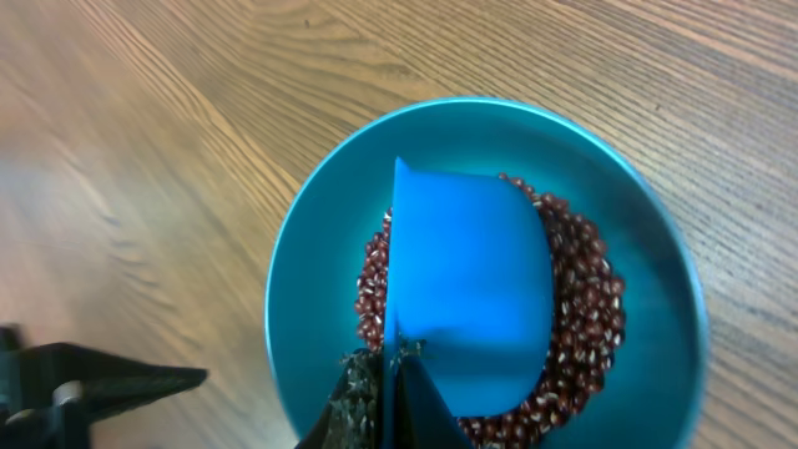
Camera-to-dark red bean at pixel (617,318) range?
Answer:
about 17.3 centimeters
